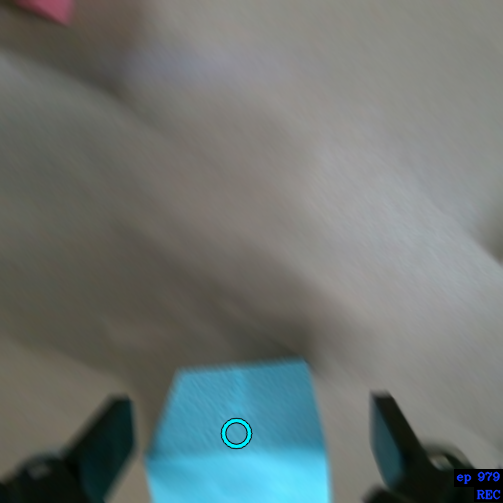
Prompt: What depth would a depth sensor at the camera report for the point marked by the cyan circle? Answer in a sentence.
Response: From the lens, the point marked by the cyan circle is about 13.6 centimetres away.

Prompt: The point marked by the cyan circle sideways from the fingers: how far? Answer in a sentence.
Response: Lining my fingers up with the point marked by the cyan circle takes a sideways move of 0.4 centimetres to the left.

